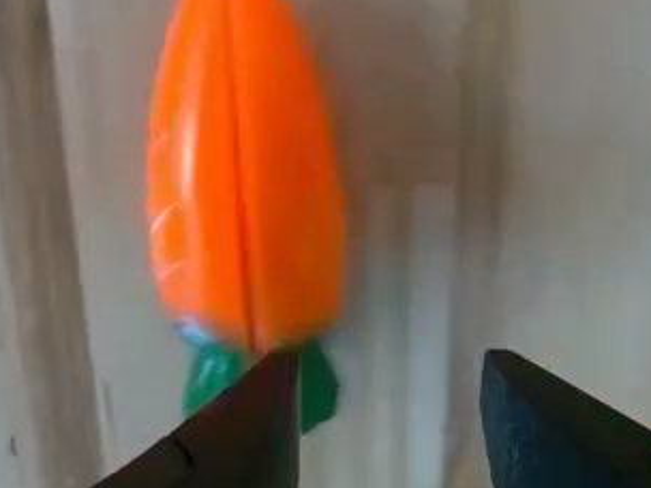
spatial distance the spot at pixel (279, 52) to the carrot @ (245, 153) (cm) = 1.9
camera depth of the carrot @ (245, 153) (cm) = 11.5
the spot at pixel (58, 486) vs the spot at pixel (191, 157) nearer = spot at pixel (191, 157)
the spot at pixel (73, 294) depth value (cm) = 16.9
